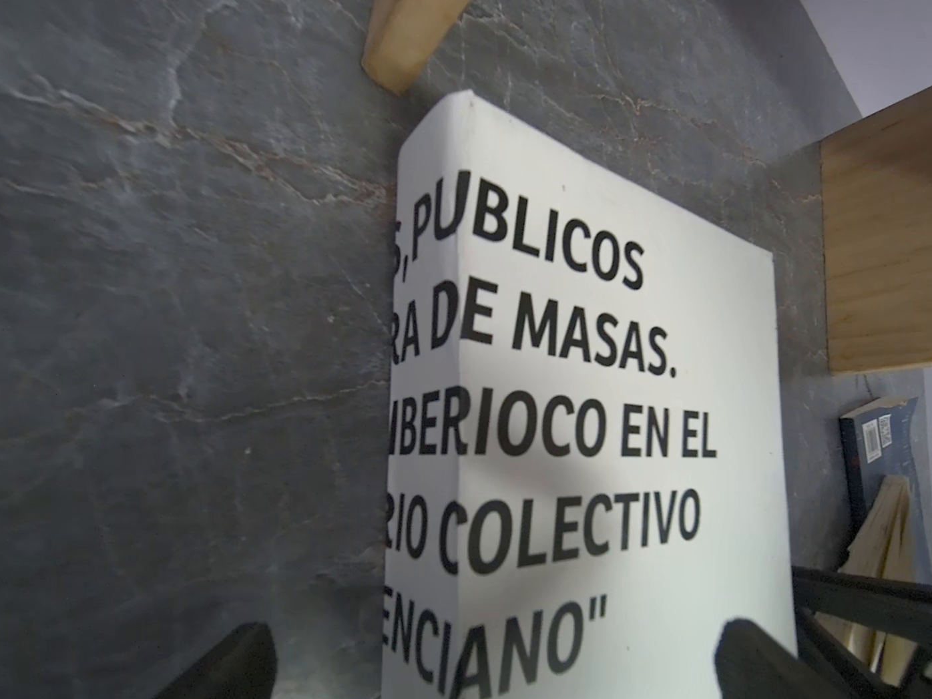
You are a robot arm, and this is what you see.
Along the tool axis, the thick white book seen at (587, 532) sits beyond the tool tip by 2.5 centimeters.
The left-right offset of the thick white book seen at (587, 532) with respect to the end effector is 2.6 centimeters right.
